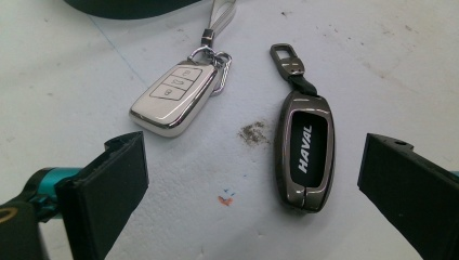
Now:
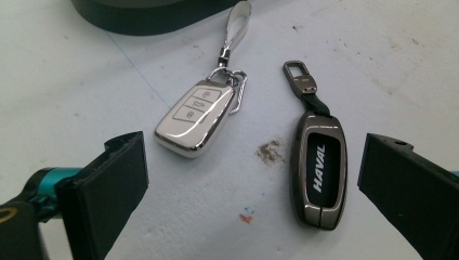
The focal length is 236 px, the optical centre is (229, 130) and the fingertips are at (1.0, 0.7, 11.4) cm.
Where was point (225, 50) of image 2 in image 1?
[208, 30]
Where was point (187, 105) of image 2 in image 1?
[166, 83]
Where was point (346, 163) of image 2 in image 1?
[334, 143]
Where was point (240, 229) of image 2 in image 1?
[219, 211]
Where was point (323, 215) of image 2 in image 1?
[307, 195]
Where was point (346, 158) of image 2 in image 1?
[334, 138]
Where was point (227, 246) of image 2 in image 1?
[204, 229]
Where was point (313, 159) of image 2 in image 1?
[299, 140]
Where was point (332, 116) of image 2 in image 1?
[320, 96]
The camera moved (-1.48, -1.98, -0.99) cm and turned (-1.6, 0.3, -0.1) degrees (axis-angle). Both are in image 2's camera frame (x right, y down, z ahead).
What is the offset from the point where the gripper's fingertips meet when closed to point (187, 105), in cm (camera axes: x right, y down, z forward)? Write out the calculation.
Same point in image 1: (166, 83)
Lens distortion: small
With the camera's turn undone = (166, 83) rotated by (1.6, -0.3, 0.1) degrees = (164, 76)
Shift in y = 76 − 105 = -29 px
Pixels from centre = 76 − 130 = -54 px
Depth = (focal length × move down − pixels from centre × move ahead) ÷ shift = (236 × (-1.98) − (-54) × (-0.99)) ÷ (-29) = (-467.28 − 53.46) ÷ (-29) = -520.74 ÷ (-29) = 18.0 cm
Right of the camera = (x − centre x) × depth ÷ focal length = (187 − 229) × 18.0 ÷ 236 = -3.2 cm
Down from the camera = (y − centre y) × depth ÷ focal length = (105 − 130) × 18.0 ÷ 236 = -1.9 cm
From the fingertips = (right, down, depth) − fingertips = (-3.2, -1.9, 18.0) − (1.0, 0.7, 11.4) = (-4.2, -2.6, 6.6) cm
Would the fingertips close on that exact spot? no
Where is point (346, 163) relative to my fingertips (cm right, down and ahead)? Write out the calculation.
Same point in image 1: (334, 143)
Lens distortion: small
With the camera's turn undone = (334, 143) rotated by (1.6, -0.3, 0.1) degrees = (332, 137)
Shift in y = 137 − 163 = -26 px
Pixels from centre = 137 − 130 = 7 px
Depth = (focal length × move down − pixels from centre × move ahead) ÷ shift = (236 × (-1.98) − 7 × (-0.99)) ÷ (-26) = (-467.28 − (-6.93)) ÷ (-26) = -460.35 ÷ (-26) = 17.7 cm
Right of the camera = (x − centre x) × depth ÷ focal length = (346 − 229) × 17.7 ÷ 236 = 8.8 cm
Down from the camera = (y − centre y) × depth ÷ focal length = (163 − 130) × 17.7 ÷ 236 = 2.5 cm
From the fingertips = (right, down, depth) − fingertips = (8.8, 2.5, 17.7) − (1.0, 0.7, 11.4) = (7.8, 1.8, 6.3) cm
Would the fingertips close on that exact spot? no
